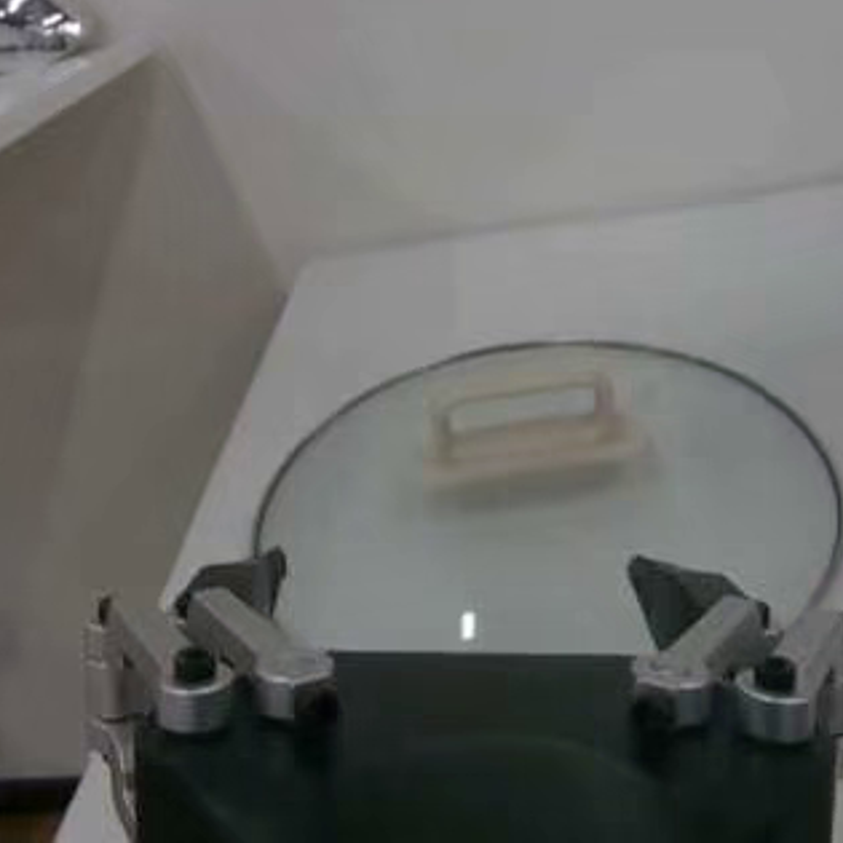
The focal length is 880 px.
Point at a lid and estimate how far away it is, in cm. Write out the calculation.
Location: (539, 461)
Edges: (268, 497), (841, 497)
Span in pixels = 841 − 268 = 573 px
Physical span ≈ 28.3 cm
Depth = focal length × physical span / span in pixels = 880 × 28.3 / 573 = 43.5 cm
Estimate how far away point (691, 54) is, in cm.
66.1
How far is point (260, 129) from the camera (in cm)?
71.0
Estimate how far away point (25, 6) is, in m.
0.610
